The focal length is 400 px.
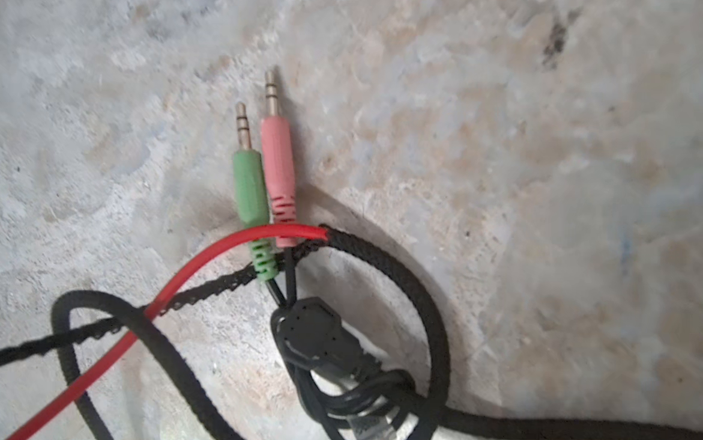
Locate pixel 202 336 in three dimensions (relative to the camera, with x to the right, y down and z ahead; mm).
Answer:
(-53, 40, 145)

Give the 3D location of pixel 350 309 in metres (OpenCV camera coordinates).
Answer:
(0.000, 0.025, 0.118)

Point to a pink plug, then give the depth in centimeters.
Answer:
(279, 157), 11.7 centimeters

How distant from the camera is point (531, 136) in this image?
9.4 centimetres

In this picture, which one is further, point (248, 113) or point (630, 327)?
point (248, 113)

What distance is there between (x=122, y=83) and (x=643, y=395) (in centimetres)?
18.3

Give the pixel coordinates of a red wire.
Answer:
[83,383]

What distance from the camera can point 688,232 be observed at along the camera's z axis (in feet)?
0.26

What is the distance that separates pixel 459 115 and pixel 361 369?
67mm

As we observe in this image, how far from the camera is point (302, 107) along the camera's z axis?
122 mm

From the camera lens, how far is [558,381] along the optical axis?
93 mm

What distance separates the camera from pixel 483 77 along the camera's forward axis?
0.10 metres

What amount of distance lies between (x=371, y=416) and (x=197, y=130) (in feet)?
0.33

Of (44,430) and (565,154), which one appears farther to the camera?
(44,430)

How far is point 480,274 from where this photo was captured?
10.0 centimetres

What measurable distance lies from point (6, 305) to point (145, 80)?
137mm

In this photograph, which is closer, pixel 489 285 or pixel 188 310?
pixel 489 285

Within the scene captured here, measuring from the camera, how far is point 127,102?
0.15m

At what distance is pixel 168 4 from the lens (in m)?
0.14
